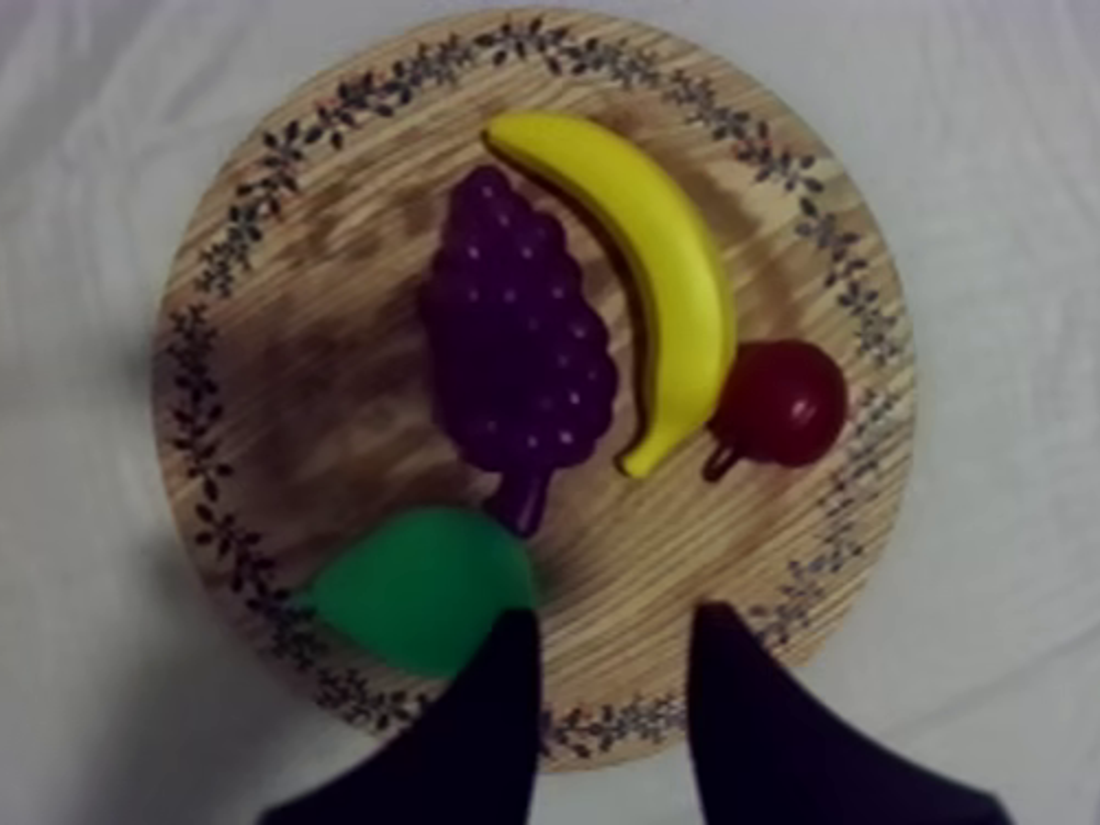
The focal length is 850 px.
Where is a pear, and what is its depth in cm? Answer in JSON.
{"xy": [420, 591], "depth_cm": 30.4}
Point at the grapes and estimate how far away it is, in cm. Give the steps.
Pixel: (517, 338)
Edge pixels: (448, 206), (562, 468)
Size in pixels = √((562 − 448)² + (468 − 206)²) = 286 px
Physical size ≈ 11.0 cm
Distance from the camera = focal length × physical size ÷ size in pixels = 850 × 11.0 ÷ 286 = 32.7 cm
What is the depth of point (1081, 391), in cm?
37.5
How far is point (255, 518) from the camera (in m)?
0.342
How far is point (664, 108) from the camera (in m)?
0.350
